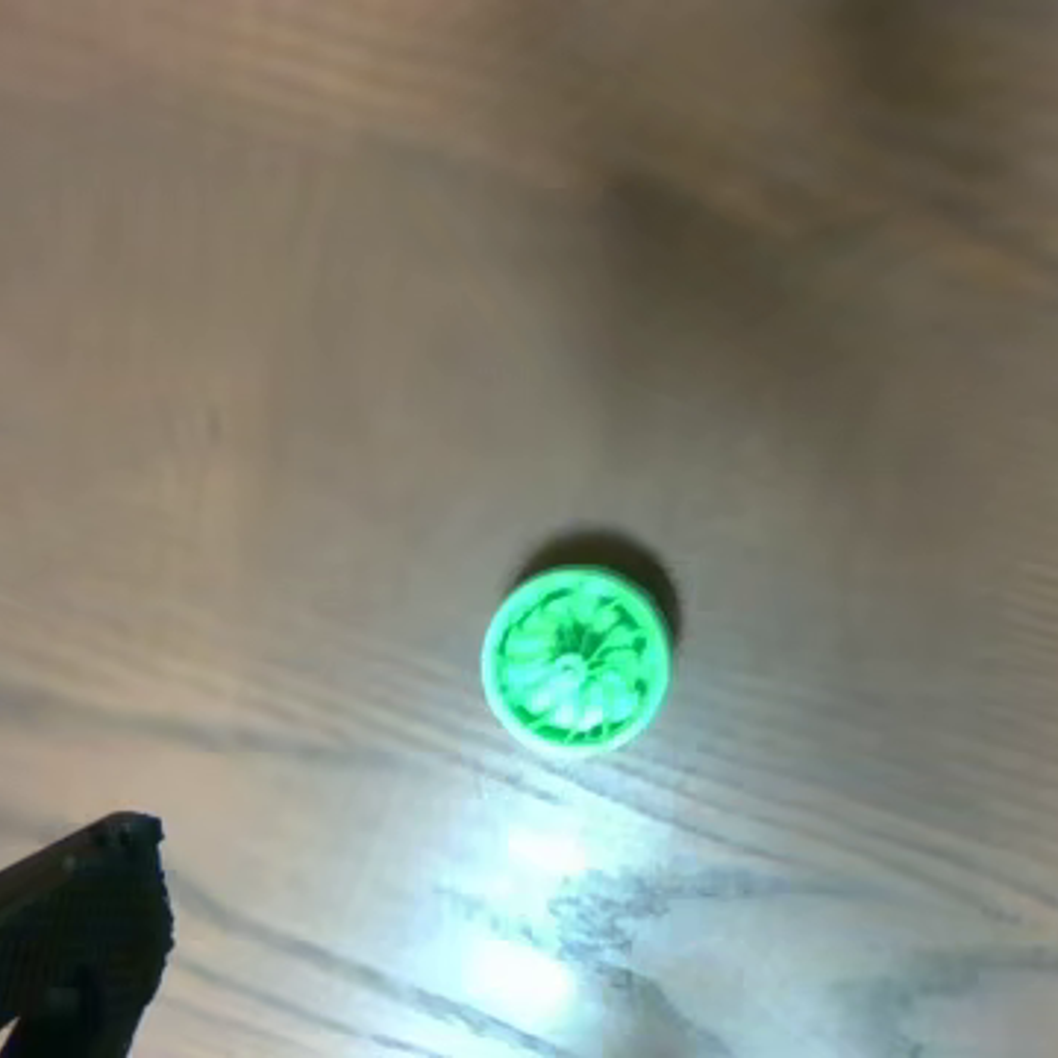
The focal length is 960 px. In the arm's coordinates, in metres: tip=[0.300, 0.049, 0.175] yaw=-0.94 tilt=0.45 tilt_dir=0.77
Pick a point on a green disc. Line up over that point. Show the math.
Green disc: pixel (580, 630)
Spot straight below the gripper: (645, 648)
Offset right in the picture ≈ -0.017 m
Offset up in the picture ≈ 0.005 m
Picture right, in the arm's axes = (cos(yaw), sin(yaw)) = (cos(-0.94), sin(-0.94)) = (0.590, -0.808)
Picture up, in the arm's axes = (-sin(yaw), cos(yaw)) = (0.808, 0.590)
Move = offset right * picture right + offset up * picture up = -0.017 * (0.590, -0.808) + 0.005 * (0.808, 0.590) = (-0.006, 0.017) m
Target = tip + move = (0.300, 0.049) + (-0.006, 0.017) = (0.294, 0.066) m
Distance to move = sqrt((-0.006)^2 + 0.017^2) = 0.018 m
Lined up before the move (within 0.02 m)? 0.018 < 0.02, so yes
